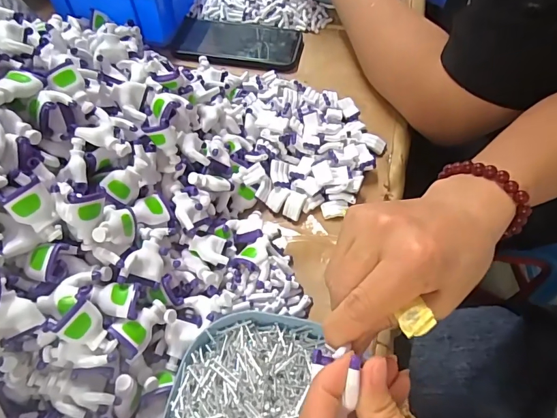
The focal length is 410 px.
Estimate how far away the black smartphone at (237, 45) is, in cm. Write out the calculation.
Opposite edges: (176, 36), (301, 52)
Real size across the line of sight ≈ 16.3 cm
Apparent size = √((301 − 176)² + (52 − 36)²) = 126 px
Depth = focal length × real size ÷ apparent size = 410 × 16.3 ÷ 126 = 53.0 cm
